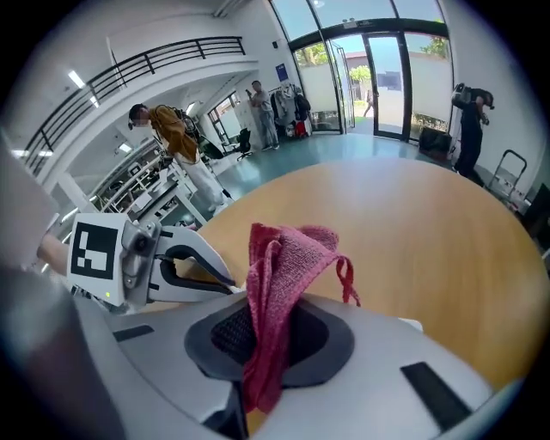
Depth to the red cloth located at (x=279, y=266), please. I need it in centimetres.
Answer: Approx. 8.3 cm.
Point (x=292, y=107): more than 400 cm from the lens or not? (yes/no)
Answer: No.
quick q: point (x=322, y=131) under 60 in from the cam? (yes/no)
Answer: No.
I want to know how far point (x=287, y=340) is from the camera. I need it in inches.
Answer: Approx. 2.9 in.
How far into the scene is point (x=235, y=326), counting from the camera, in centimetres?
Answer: Approx. 6.7 cm.
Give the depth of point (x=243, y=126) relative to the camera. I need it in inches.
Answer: Approx. 130.5 in.
